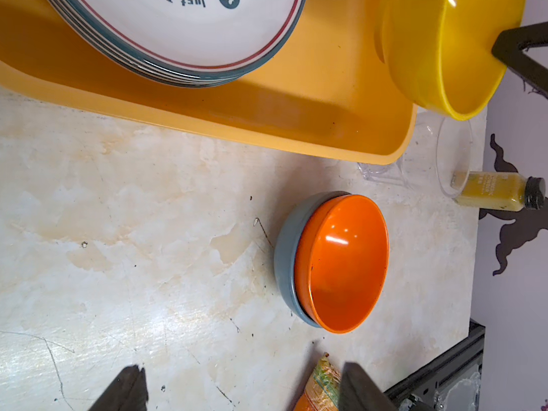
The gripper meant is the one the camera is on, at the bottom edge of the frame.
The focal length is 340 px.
**Straight-line distance, gripper fingertips to the grey-blue bowl located at 288,239 (cm)? Number only.**
19.8

**Can you tell me the distance from the gripper's fingers to the orange bowl located at 342,250 (cm)? Number only.**
27.1

